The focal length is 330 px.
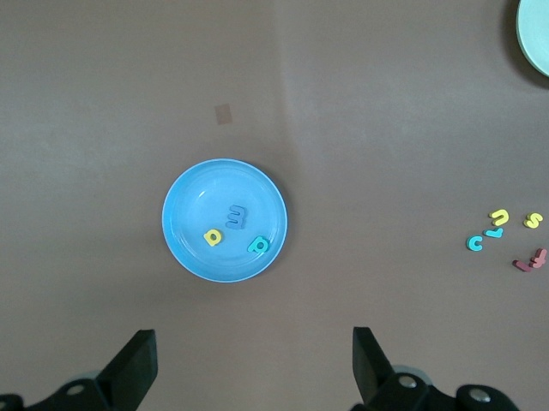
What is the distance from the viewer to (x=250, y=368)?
580mm

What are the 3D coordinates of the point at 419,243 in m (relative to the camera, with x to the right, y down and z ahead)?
(0.234, 0.056, 0.544)

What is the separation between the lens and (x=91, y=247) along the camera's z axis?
0.558 m

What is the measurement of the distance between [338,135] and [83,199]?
43.0 cm

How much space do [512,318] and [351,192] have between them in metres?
0.351

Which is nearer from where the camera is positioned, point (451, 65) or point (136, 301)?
point (451, 65)

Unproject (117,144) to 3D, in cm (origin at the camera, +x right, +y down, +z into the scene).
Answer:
(-25.9, -10.5, 53.4)

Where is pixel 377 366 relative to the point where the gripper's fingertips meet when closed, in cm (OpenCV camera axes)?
(4.5, -0.7, -4.9)

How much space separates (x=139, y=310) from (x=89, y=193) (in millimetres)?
214

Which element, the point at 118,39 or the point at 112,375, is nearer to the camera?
the point at 112,375

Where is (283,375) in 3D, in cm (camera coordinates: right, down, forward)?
(1.1, 29.2, 58.0)

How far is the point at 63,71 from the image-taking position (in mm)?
521

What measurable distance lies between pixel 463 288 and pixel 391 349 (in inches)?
6.31

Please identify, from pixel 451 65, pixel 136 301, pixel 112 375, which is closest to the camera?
pixel 112 375

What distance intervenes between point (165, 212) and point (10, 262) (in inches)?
11.68

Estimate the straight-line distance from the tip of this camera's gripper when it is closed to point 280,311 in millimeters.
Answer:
416

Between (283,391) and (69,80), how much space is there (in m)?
0.632

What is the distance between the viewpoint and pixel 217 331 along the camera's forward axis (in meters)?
0.572

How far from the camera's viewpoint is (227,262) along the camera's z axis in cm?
54.9

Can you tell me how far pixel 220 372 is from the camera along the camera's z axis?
58.2cm

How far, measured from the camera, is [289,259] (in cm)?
55.2

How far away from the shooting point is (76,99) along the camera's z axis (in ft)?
1.726

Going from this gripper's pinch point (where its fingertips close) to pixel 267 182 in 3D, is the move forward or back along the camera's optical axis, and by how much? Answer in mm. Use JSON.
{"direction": "forward", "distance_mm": 355}

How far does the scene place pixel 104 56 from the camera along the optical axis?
51.6cm

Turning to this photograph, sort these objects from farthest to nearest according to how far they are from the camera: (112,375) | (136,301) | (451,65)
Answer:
(136,301) > (451,65) > (112,375)

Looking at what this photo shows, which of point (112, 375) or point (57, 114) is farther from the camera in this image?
point (57, 114)

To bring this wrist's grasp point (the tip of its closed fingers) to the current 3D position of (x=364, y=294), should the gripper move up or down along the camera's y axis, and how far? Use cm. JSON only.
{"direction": "down", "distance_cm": 8.2}
